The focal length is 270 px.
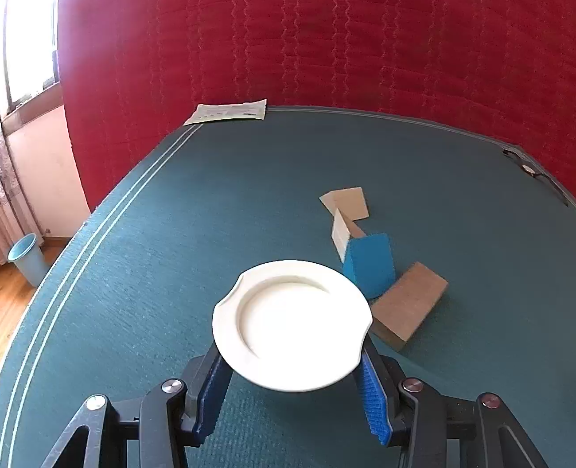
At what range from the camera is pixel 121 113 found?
1.802ft

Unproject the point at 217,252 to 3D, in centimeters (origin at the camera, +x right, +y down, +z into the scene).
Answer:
(-5.2, 1.3, 19.7)

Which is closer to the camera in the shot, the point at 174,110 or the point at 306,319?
the point at 306,319

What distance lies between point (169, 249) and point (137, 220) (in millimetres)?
62

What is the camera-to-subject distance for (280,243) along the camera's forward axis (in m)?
0.203

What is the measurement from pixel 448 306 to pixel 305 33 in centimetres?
54.1

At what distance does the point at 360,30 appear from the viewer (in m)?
0.426

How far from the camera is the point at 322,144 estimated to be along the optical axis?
14.11 inches

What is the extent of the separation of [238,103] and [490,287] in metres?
0.558

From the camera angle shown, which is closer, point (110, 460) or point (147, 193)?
point (110, 460)

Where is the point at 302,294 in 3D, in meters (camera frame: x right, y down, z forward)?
(0.006, 0.027, 0.121)

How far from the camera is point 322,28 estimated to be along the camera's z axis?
1.420 feet

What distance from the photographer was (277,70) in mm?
492

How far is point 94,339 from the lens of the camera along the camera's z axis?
13.4 centimetres

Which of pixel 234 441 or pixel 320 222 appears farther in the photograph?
pixel 320 222

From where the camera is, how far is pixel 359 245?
163 mm

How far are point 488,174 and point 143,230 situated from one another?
449 millimetres

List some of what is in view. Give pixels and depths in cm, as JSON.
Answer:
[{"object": "brown block", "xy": [409, 305], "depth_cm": 14.2}, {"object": "white plate", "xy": [291, 325], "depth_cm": 10.9}, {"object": "tan tile", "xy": [349, 203], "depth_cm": 22.4}, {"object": "blue block", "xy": [370, 263], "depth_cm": 16.3}]
